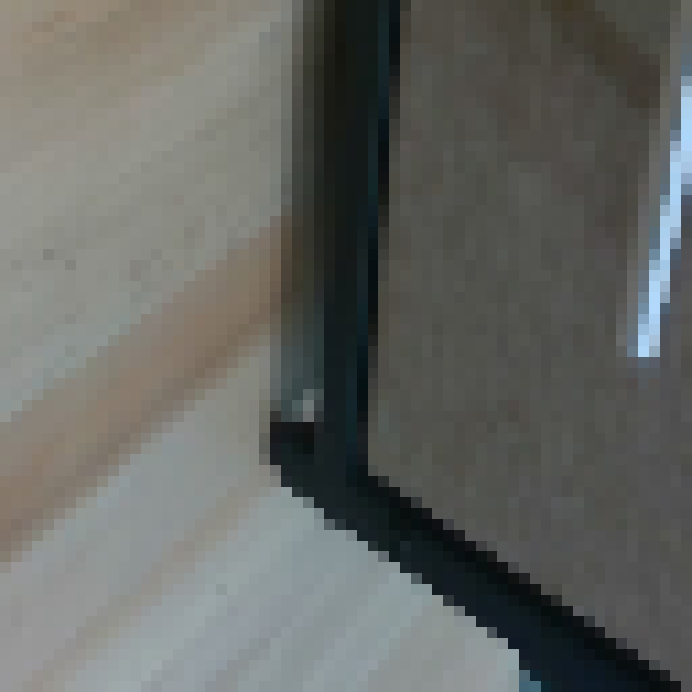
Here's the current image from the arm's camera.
From where the picture was taken, the surface at x=556, y=621 is about 44.3 cm away.
The estimated distance from the surface at x=394, y=48 to the surface at x=481, y=308 is 6.8 cm.
From where the picture was taken, the surface at x=394, y=48 is about 43.1 cm away.
When the surface at x=686, y=102 and the surface at x=481, y=308 are compared by distance to the camera, the closer is the surface at x=686, y=102.
The camera is separated from the surface at x=589, y=135 by 40.0 cm.
Measured point to point, the surface at x=686, y=600 and the surface at x=589, y=383 are 5.9 cm apart.
The surface at x=589, y=383 has a depth from the camera of 41.9 cm.
